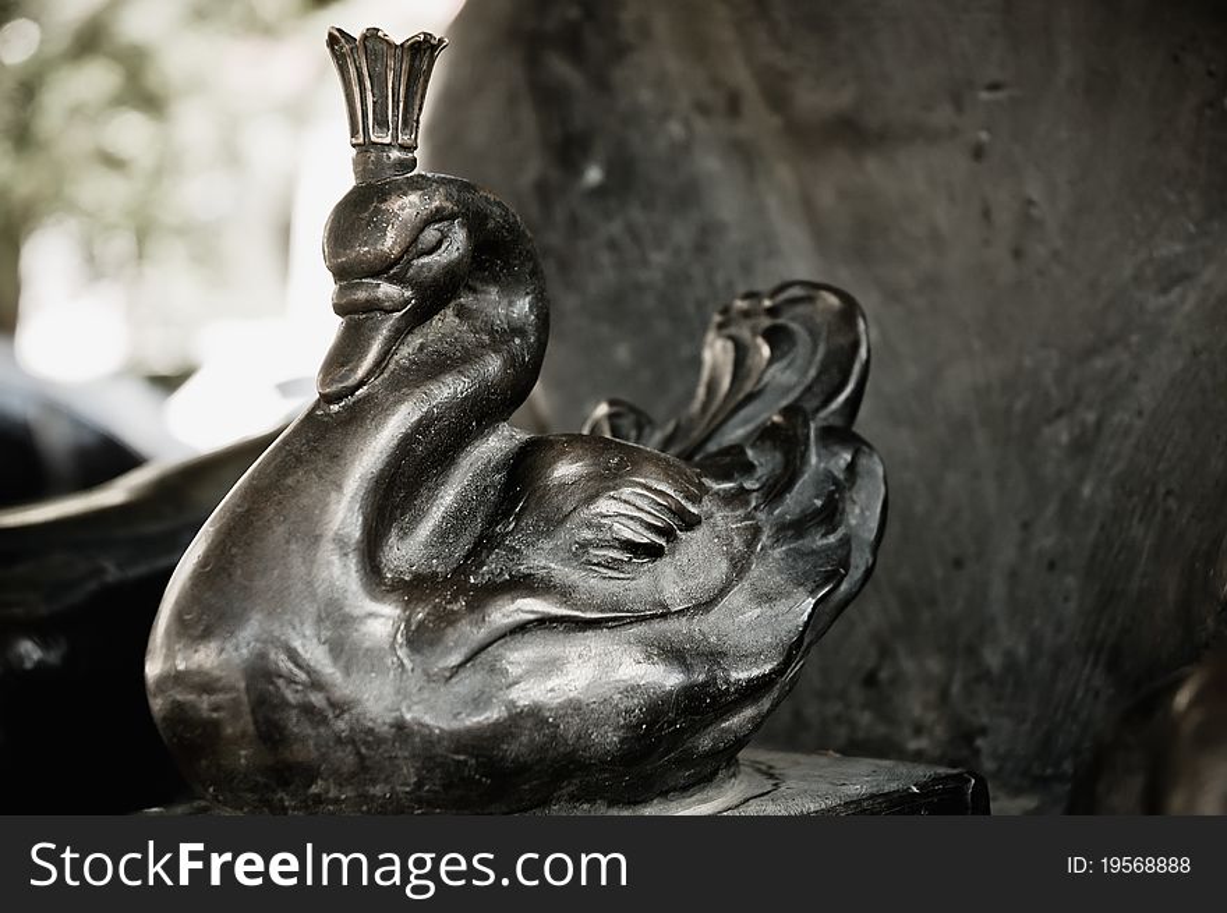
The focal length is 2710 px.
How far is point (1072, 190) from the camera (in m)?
1.385
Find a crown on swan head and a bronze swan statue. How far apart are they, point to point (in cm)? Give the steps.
Crown on swan head: pixel (384, 96), depth ≈ 106.3 cm
Bronze swan statue: pixel (504, 531), depth ≈ 107.3 cm
Offset in the image plane ≈ 17.7 cm
Depth offset = 107.3 - 106.3 = 1.0 cm
Distance = √(offset in the image plane² + depth offset²) = √(17.7² + 1.0²) = 17.7 cm
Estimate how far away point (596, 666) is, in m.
1.033
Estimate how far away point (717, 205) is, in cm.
155.3
